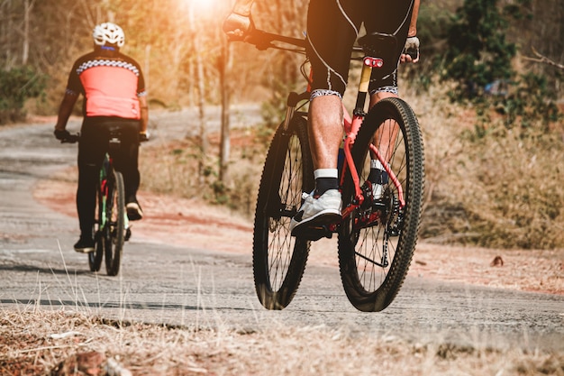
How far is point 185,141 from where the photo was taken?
201 ft

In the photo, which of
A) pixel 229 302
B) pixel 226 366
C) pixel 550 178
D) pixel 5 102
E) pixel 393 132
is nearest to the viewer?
pixel 226 366

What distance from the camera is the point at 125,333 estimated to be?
6685mm

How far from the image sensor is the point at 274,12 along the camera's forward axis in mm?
45309

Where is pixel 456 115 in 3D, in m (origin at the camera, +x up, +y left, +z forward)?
(1.43, -3.47, 32.99)

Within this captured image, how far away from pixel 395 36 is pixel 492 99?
4469cm

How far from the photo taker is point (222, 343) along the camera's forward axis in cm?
609

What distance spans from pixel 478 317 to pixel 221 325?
1.44 metres

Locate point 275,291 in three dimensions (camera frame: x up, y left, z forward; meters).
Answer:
(-0.53, 0.03, 8.54)

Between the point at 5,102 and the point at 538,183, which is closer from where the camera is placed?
the point at 538,183

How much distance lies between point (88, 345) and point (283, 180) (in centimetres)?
289

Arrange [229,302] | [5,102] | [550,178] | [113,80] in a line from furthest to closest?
[5,102], [550,178], [113,80], [229,302]

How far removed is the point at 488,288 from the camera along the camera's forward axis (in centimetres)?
1144

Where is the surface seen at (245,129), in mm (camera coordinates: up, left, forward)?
(1558, 971, 44133)

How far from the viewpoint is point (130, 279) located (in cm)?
1325

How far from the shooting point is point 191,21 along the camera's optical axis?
3804cm

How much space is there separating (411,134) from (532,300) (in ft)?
9.30

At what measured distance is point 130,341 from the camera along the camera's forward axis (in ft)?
20.7

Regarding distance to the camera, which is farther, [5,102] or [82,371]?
[5,102]

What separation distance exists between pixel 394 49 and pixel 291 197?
163 cm

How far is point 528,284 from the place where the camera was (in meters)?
13.9

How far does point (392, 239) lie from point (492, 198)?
7.13 metres

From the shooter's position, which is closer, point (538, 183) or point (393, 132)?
point (393, 132)
